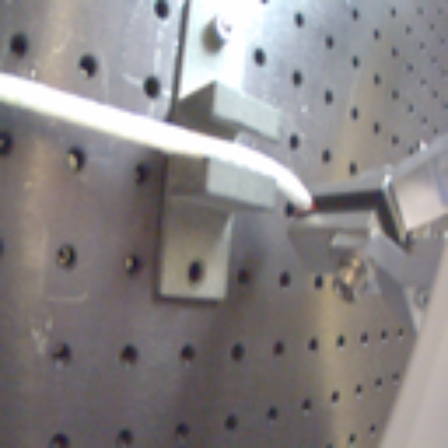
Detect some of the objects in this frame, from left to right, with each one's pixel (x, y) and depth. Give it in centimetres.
gray metal bracket: [204, 197]; 12.5 cm
gray metal bracket: [211, 96]; 11.2 cm

